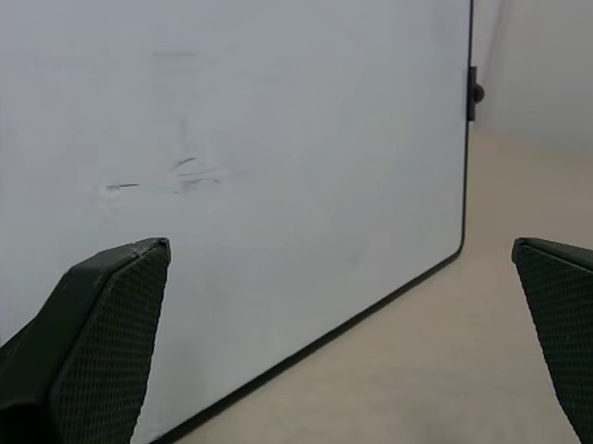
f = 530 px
The distance between the camera and the spot at (x=84, y=268) comes out to 8.2 cm.
The distance from the camera to the spot at (x=260, y=39) is 17.0 cm.
The depth of the spot at (x=433, y=297) is 28.3 cm.
From the look of it, the spot at (x=328, y=293) is 22.1 cm from the camera.
Relative to the camera, the spot at (x=264, y=82) sits at a depth of 17.4 cm.
The distance between the camera and the spot at (x=118, y=135) comes out to 13.4 cm.
In this image, the depth of the spot at (x=7, y=305) is roughly 11.9 cm.
Taking depth into account, the spot at (x=260, y=39) and the spot at (x=84, y=268) are 11.3 cm apart.
